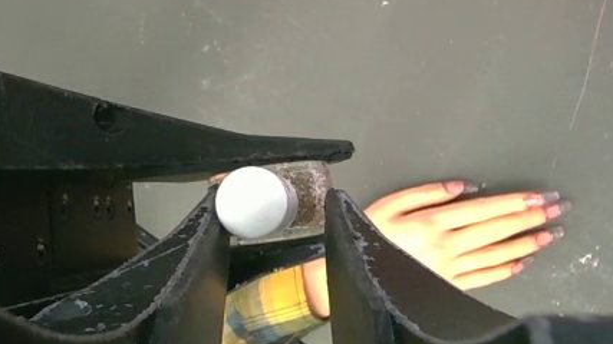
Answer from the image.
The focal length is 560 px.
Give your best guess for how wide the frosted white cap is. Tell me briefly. To fit around the frosted white cap, the fingers should spread 0.7 in.
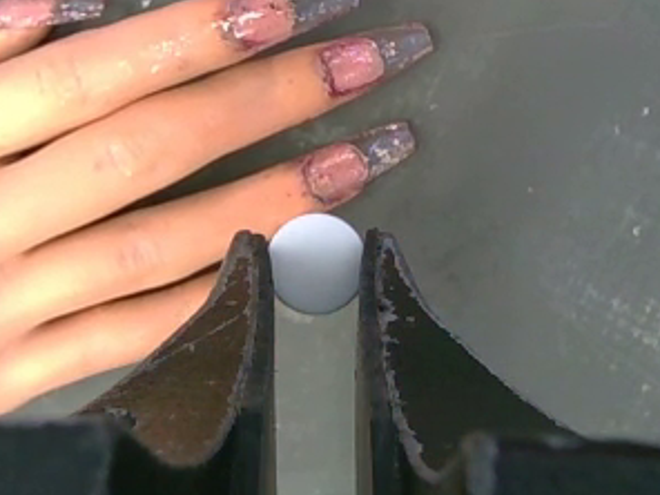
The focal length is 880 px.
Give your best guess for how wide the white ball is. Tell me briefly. To fit around the white ball, the fingers should spread 0.5 in.
